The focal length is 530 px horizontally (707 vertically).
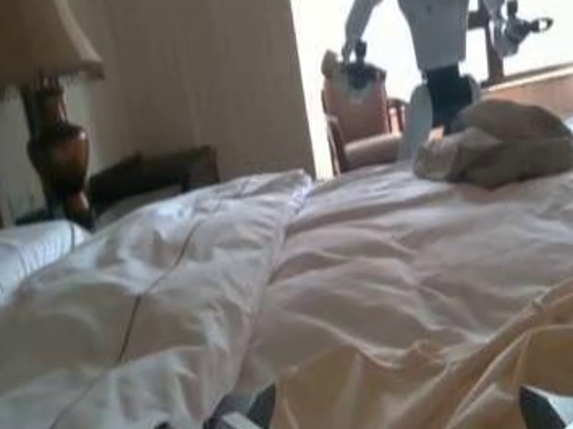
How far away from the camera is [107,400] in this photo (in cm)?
61.1

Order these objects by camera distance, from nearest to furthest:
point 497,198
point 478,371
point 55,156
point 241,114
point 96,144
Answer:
1. point 478,371
2. point 497,198
3. point 55,156
4. point 96,144
5. point 241,114

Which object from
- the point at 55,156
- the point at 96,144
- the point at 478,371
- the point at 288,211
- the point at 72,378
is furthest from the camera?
the point at 96,144

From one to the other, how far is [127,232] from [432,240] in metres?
0.693

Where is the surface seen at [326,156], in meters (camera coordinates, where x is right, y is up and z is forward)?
(0.300, 0.316, 3.812)

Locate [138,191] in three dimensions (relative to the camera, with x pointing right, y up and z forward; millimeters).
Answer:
(-708, 83, 2743)

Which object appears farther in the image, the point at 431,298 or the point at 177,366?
the point at 431,298

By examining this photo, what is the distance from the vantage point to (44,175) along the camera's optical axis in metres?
2.165

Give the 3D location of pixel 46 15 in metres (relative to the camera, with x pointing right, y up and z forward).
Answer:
(-0.843, 0.534, 2.056)

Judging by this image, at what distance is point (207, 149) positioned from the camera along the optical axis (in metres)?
3.444

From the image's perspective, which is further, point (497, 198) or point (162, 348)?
point (497, 198)

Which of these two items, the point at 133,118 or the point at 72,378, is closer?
the point at 72,378

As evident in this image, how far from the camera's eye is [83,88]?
3.051 m

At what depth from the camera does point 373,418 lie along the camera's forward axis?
1.710 ft

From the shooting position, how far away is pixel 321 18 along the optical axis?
4320mm

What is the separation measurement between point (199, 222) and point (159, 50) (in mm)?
2547

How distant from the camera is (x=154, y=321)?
78.3 cm

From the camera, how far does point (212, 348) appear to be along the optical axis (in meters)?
0.720

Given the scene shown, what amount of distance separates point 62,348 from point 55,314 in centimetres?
8.0

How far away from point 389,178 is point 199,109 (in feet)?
7.287

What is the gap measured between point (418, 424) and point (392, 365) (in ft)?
0.293

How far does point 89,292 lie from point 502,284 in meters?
0.654

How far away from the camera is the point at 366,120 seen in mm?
3840
